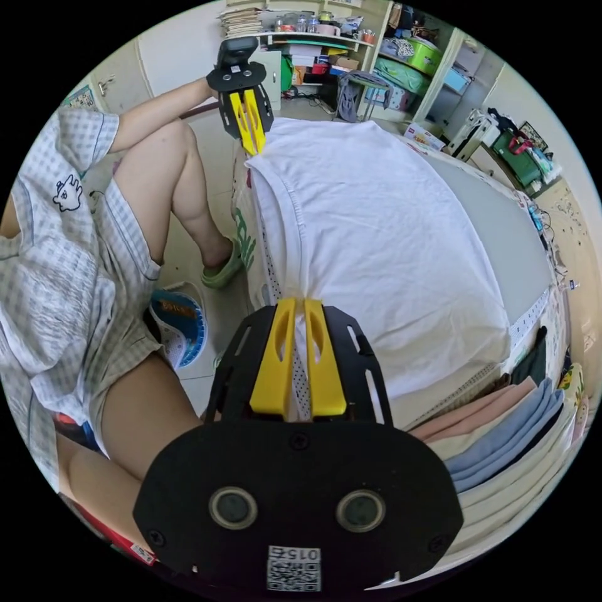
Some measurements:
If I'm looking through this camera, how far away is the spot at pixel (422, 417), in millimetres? about 263 millimetres
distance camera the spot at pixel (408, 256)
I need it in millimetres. about 329 millimetres
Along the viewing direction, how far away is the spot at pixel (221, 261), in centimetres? about 94.5 centimetres
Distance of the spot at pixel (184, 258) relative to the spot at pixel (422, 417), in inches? about 60.2 inches
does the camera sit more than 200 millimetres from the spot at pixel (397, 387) yes
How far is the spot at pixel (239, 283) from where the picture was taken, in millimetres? about 1089 millimetres
